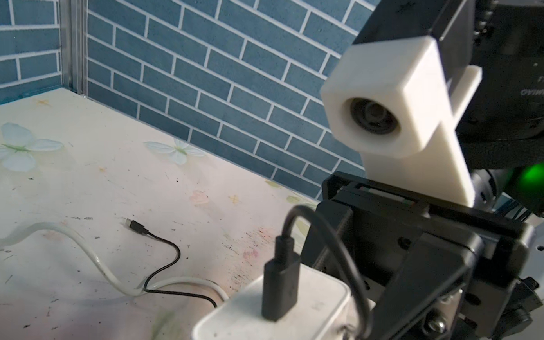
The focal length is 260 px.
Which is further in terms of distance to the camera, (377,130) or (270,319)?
(377,130)

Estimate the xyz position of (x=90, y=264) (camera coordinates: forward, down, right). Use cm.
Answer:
(27.0, 9.7, -19.9)

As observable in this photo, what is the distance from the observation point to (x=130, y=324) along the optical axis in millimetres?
237

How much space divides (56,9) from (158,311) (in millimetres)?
565

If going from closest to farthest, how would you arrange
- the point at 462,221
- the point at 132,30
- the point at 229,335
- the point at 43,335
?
the point at 229,335, the point at 462,221, the point at 43,335, the point at 132,30

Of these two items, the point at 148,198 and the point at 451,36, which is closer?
the point at 451,36

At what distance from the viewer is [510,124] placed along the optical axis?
151 mm

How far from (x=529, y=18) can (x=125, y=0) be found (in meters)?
0.609

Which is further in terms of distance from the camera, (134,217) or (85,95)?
(85,95)

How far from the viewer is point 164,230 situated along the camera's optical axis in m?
0.352

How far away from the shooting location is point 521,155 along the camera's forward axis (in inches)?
6.23

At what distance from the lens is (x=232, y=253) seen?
36.7 cm

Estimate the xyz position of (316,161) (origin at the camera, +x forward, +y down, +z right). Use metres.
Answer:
(0.634, -0.011, 0.103)

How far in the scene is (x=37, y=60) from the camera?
50.9 centimetres

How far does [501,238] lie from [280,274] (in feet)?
0.340

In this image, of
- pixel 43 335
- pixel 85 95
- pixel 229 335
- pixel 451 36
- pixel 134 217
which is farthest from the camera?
pixel 85 95

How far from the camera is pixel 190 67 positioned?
22.64 inches

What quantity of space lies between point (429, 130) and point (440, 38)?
25mm

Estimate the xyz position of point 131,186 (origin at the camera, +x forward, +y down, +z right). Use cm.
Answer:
(39.6, 2.5, -21.5)

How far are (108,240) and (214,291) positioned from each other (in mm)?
140

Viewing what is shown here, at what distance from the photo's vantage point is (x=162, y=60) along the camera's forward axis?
1.884ft

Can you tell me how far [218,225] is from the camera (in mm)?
404

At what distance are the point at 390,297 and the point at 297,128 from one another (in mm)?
518
